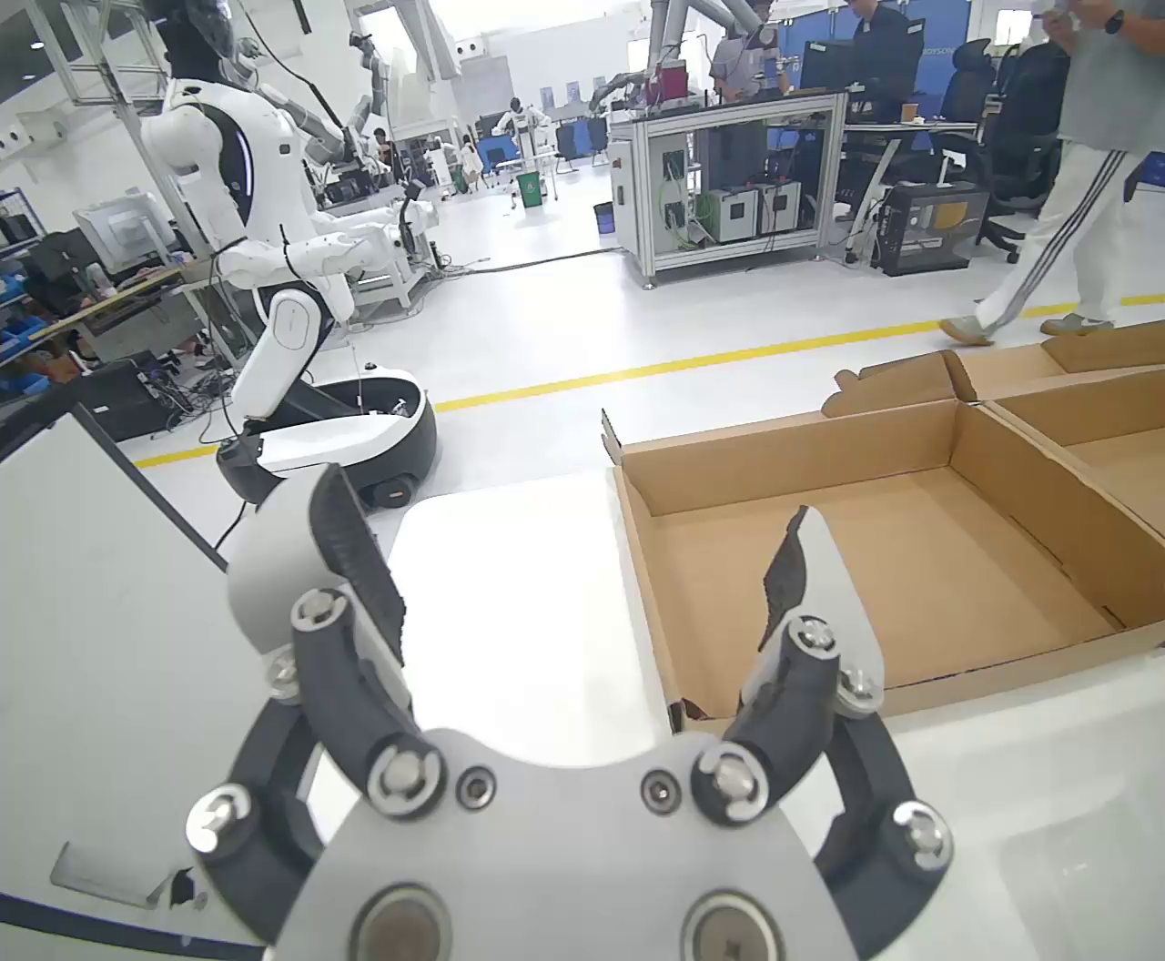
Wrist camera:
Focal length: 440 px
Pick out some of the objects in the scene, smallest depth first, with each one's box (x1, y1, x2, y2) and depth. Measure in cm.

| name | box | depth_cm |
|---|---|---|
| open cardboard box | [604, 399, 1165, 726] | 31.4 |
| white humanoid robot | [143, 0, 436, 507] | 97.2 |
| black office chair | [907, 38, 996, 183] | 208.9 |
| white desk | [844, 121, 978, 263] | 218.4 |
| black computer tower | [875, 182, 988, 276] | 233.6 |
| black monitor | [798, 39, 854, 90] | 238.1 |
| black office chair | [587, 117, 609, 167] | 542.7 |
| green trash bin | [517, 172, 542, 208] | 547.0 |
| black office chair | [556, 122, 580, 173] | 572.7 |
| white desk | [493, 150, 559, 201] | 586.3 |

